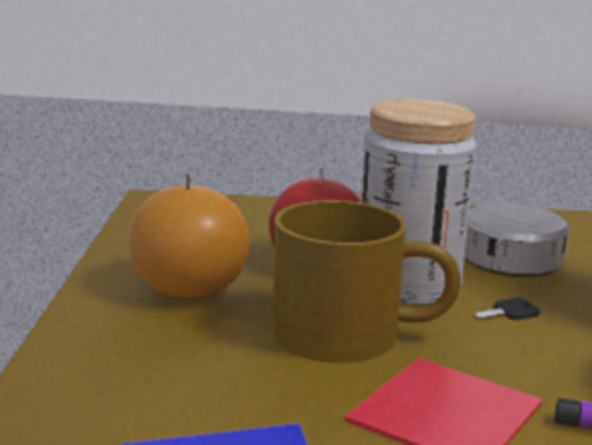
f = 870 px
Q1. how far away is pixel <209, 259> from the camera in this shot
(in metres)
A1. 0.569 m

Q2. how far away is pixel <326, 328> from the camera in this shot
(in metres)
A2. 0.514 m

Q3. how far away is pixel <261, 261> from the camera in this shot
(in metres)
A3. 0.670 m

